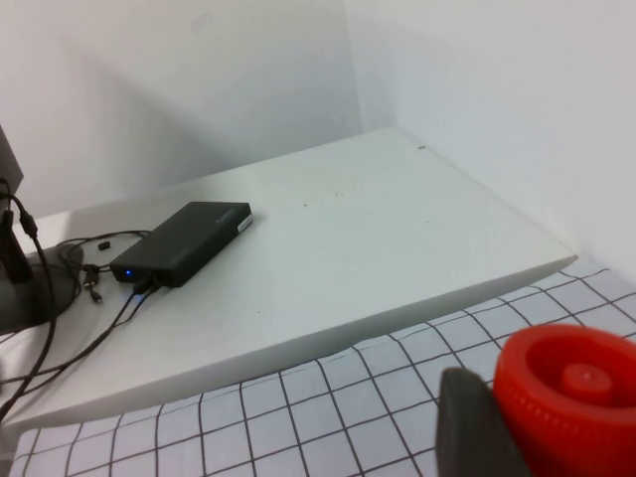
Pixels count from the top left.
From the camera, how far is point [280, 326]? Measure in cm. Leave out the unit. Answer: 66.1
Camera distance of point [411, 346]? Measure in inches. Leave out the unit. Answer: 22.3
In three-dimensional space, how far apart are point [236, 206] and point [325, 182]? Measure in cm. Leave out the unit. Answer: 16.9
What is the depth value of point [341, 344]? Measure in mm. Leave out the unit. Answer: 647
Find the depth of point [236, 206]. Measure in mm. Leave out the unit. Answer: 922
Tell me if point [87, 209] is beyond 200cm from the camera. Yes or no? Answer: no
